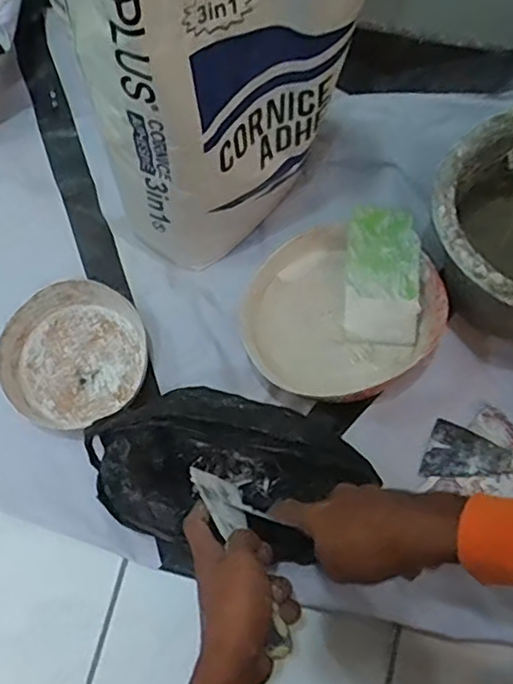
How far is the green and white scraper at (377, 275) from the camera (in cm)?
69.8
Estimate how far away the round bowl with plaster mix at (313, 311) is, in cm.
69.1
